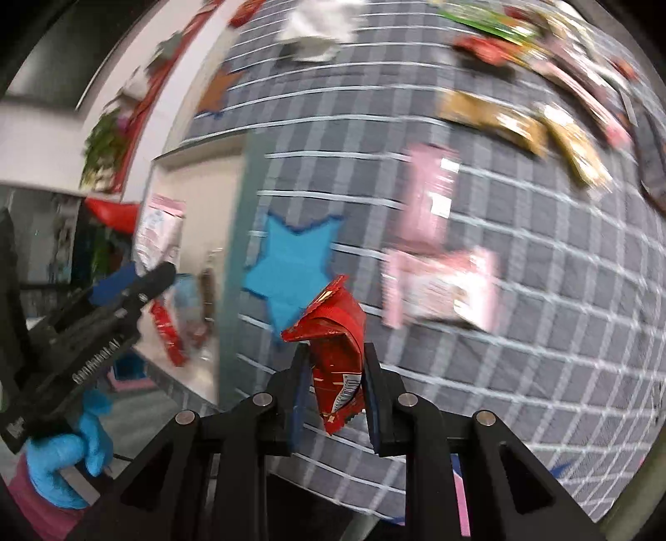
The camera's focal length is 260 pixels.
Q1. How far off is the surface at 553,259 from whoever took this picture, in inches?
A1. Looks like 5.8 inches.

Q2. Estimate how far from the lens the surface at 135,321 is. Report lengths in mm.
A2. That's 109 millimetres.

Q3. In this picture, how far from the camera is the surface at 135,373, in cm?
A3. 93.3 centimetres from the camera.

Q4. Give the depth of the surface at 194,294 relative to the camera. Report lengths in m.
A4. 0.260 metres from the camera.

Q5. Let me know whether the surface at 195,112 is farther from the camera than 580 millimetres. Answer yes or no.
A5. no

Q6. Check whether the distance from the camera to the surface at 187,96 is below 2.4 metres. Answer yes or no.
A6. yes

